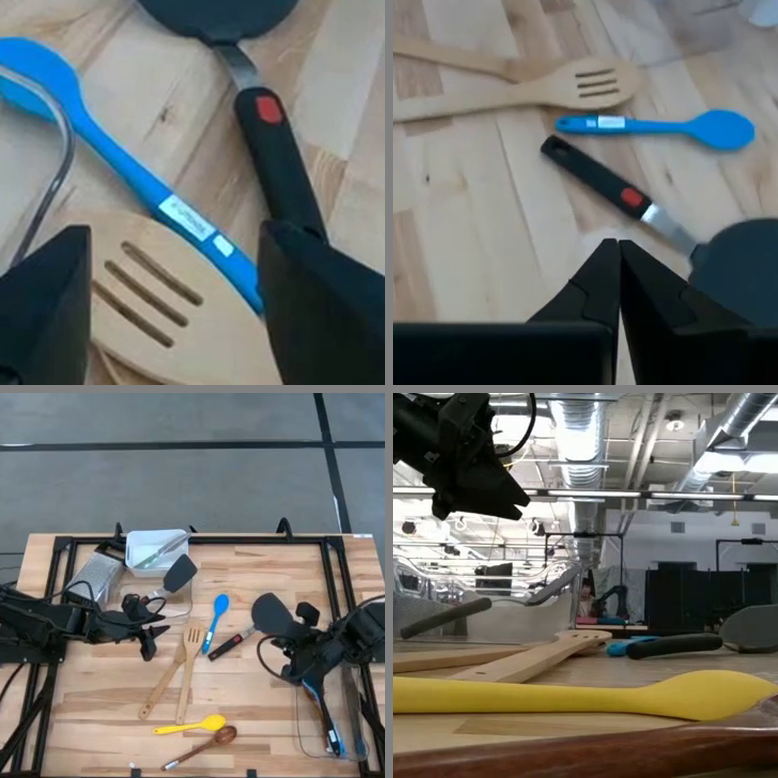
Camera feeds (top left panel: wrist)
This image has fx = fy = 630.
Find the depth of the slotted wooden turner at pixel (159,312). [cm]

Close to 26 centimeters.

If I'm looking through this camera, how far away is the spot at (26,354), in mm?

It's 62 millimeters away.

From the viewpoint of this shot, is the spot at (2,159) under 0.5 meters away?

yes

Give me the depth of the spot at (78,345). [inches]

Roughly 3 inches.

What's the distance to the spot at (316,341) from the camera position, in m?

0.09 meters, roughly.

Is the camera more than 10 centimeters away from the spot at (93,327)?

yes

